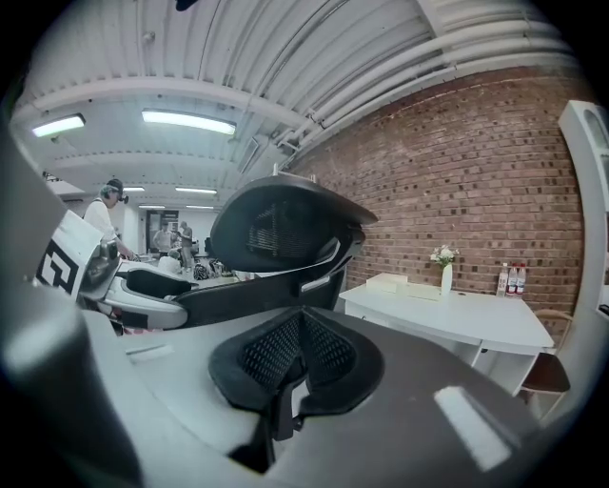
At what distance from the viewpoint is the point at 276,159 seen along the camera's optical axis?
252.2 centimetres

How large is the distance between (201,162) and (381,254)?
3996mm

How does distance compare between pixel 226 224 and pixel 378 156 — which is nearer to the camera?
pixel 226 224

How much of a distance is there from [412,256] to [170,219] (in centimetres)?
650.5

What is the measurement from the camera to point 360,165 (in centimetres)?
144.9

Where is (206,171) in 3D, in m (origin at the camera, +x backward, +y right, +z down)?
(-3.264, -2.594, -1.828)

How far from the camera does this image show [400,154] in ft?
3.551

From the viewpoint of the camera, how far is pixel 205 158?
2.710 meters

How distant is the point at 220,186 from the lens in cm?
437.5

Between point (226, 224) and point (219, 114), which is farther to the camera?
point (219, 114)

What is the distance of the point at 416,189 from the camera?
39.52 inches

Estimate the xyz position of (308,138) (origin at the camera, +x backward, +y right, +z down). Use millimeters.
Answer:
(-1772, 81, -1393)

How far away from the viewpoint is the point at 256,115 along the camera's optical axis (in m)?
1.761

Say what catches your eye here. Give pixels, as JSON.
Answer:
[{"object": "backrest", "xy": [282, 229]}]

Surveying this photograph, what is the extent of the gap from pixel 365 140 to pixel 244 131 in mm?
2037

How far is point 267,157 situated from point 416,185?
2.410 metres

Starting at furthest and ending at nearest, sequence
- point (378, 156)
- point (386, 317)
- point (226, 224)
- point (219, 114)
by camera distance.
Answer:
1. point (219, 114)
2. point (378, 156)
3. point (386, 317)
4. point (226, 224)

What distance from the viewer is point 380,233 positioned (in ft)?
4.264
